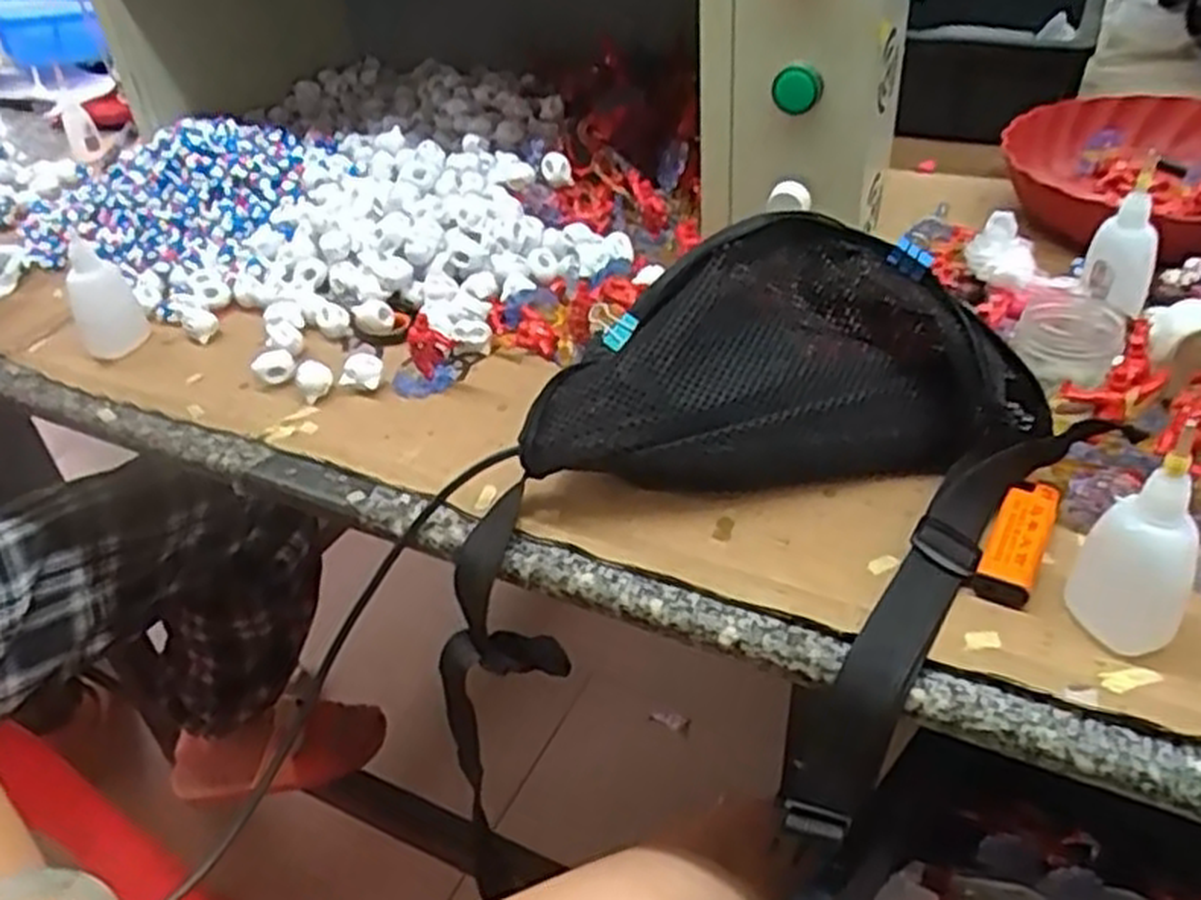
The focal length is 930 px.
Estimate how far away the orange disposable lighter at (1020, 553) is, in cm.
42.7
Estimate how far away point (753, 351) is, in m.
0.418
